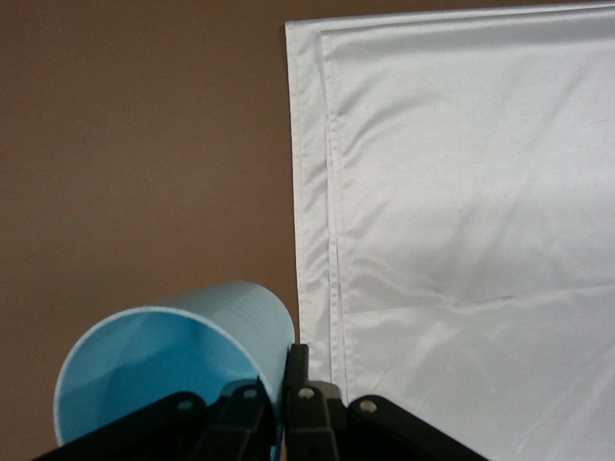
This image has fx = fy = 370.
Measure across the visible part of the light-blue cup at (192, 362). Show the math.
True span ≈ 7.7 cm
Opposite edges: (62, 365), (284, 360)
Span in the image = √((284 − 62)² + (365 − 360)²) = 222 px
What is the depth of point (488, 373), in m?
0.504
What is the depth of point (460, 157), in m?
0.473
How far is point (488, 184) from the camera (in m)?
0.476
